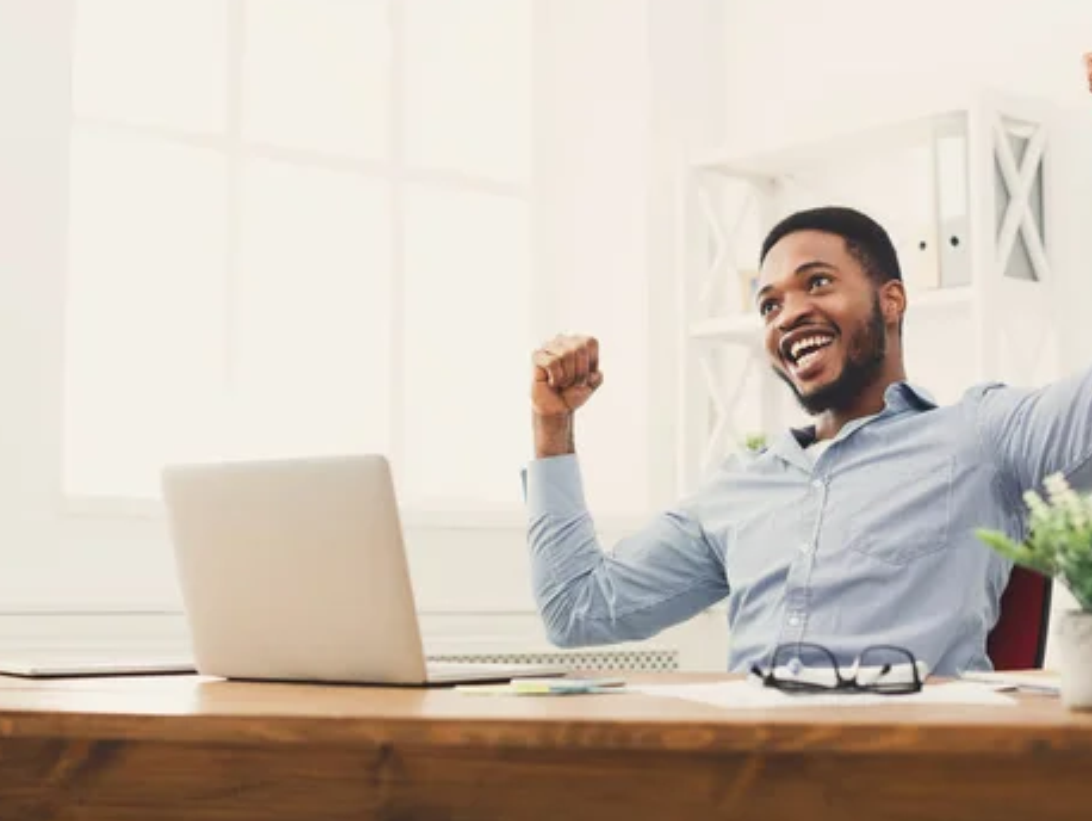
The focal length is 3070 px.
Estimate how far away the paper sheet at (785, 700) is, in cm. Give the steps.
Edges: (638, 693), (1010, 695)
Actual size ≈ 33.0 cm
Apparent size = √((1010 − 638)² + (695 − 693)²) = 372 px
Distance = focal length × actual size / apparent size = 3070 × 33.0 / 372 = 272.3 cm
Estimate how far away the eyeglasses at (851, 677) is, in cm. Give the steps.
Edges: (750, 667), (926, 671)
Actual size ≈ 15.8 cm
Apparent size = √((926 − 750)² + (671 − 667)²) = 176 px
Distance = focal length × actual size / apparent size = 3070 × 15.8 / 176 = 275.6 cm
